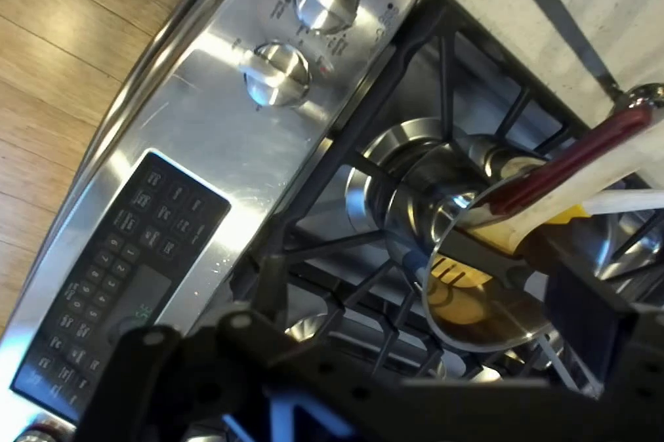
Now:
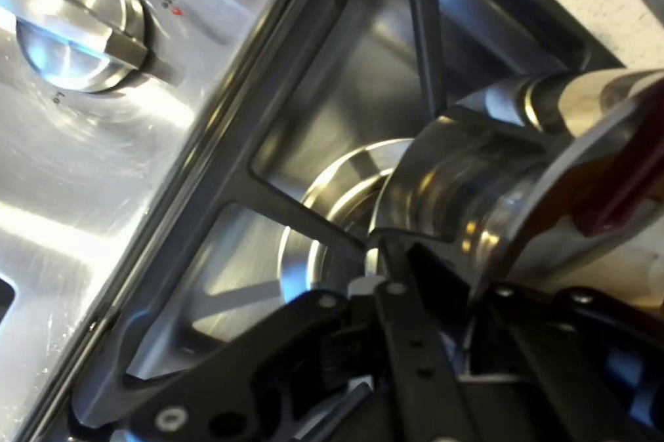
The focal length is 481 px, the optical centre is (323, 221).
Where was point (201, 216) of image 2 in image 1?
[328, 171]
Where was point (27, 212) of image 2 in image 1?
[237, 165]
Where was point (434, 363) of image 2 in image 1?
on the gripper
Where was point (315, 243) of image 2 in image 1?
[369, 178]
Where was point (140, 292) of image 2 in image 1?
[294, 207]
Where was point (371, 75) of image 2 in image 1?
[409, 82]
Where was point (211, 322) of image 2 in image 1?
[305, 221]
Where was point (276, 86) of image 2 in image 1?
[370, 108]
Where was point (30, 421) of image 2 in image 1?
[234, 268]
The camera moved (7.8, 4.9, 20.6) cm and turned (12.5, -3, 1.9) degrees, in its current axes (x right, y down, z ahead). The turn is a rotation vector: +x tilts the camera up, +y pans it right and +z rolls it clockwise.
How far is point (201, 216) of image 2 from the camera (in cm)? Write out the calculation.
Same point in image 1: (328, 171)
Lens distortion: small
With the camera's turn undone = (328, 171) rotated by (-12.5, 3, -1.9) degrees = (353, 276)
Disparity in x = 353 − 201 = 152 px
Pixels from centre = 353 − 323 = 30 px
Depth = (focal length × move right − pixels from centre × move ahead) ÷ disparity = (481 × 7.8 − 30 × 20.6) ÷ 152 = (3751.8 − 618) ÷ 152 = 3133.8 ÷ 152 = 20.6 cm
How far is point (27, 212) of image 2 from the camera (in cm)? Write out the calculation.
Same point in image 1: (237, 165)
Lens distortion: small
With the camera's turn undone = (237, 165) rotated by (-12.5, 3, -1.9) degrees = (263, 273)
Disparity in x = 263 − 27 = 236 px
Pixels from centre = 263 − 323 = -60 px
Depth = (focal length × move right − pixels from centre × move ahead) ÷ disparity = (481 × 7.8 − (-60) × 20.6) ÷ 236 = (3751.8 − (-1236)) ÷ 236 = 4987.8 ÷ 236 = 21.1 cm
